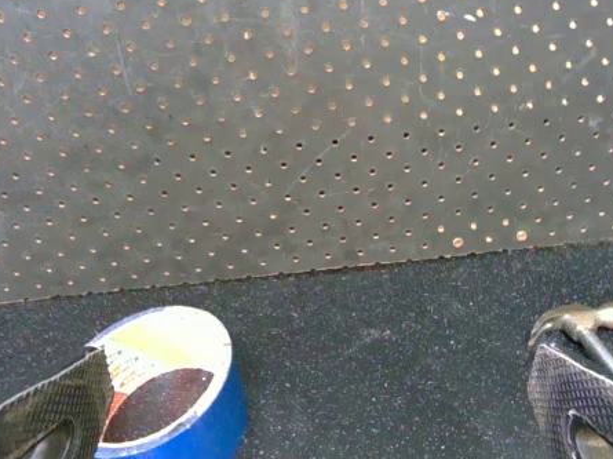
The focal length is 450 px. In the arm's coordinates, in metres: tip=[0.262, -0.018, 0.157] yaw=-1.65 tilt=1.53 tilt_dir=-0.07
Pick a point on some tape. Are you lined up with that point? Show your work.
Tape: pixel (165, 375)
Spot straight below the gripper: below the image
Error right in the image ~ -0.111 m
Error up in the image ~ 0.117 m
Image right, in the arm's axes = (cos(yaw), sin(yaw)) = (cos(-1.65), sin(-1.65)) = (-0.079, -0.997)
Image up, in the arm's axes = (-sin(yaw), cos(yaw)) = (0.997, -0.079)
Move = error right * image right + error up * image up = -0.111 * (-0.079, -0.997) + 0.117 * (0.997, -0.079) = (0.125, 0.101) m
Goal = tip + move = (0.262, -0.018) + (0.125, 0.101) = (0.387, 0.083) m
Distance to move = sqrt(0.125**2 + 0.101**2) = 0.161 m
Lined up (within 0.02 m)? 0.161 >= 0.02, so no
